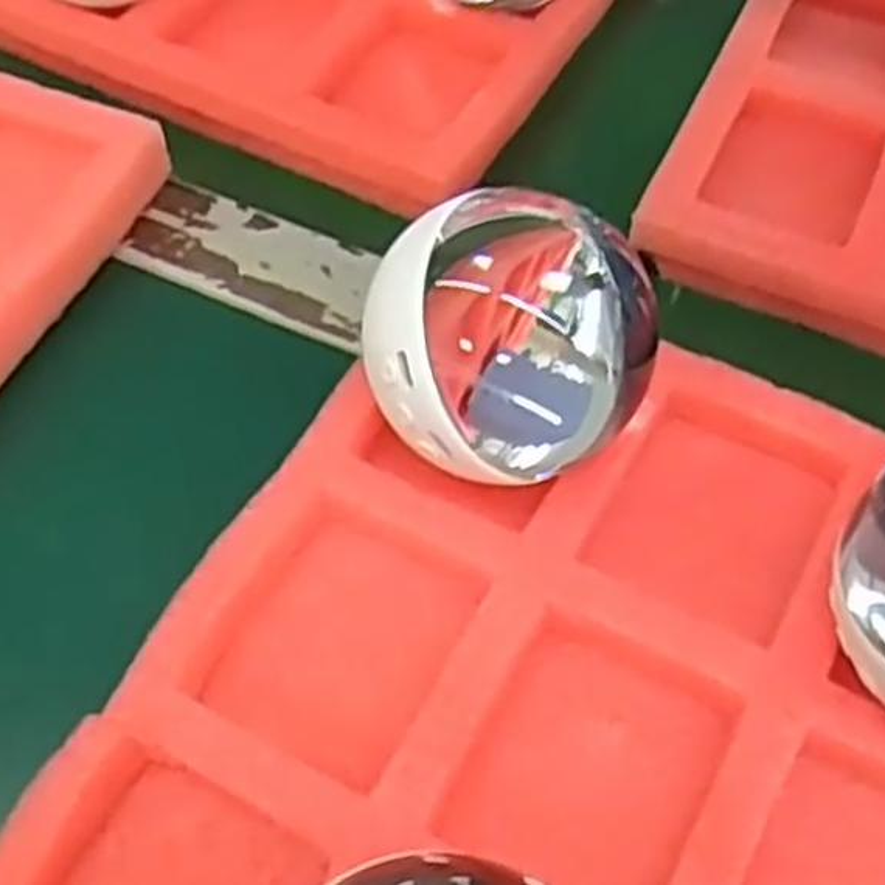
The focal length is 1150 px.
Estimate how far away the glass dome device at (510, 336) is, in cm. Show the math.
Edge pixels: (508, 186), (508, 486)
Real size: about 8.0 cm
Size in the image = 486 - 186 = 300 px
Distance = focal length * real size / size in the image = 1150 * 8.0 / 300 = 30.7 cm
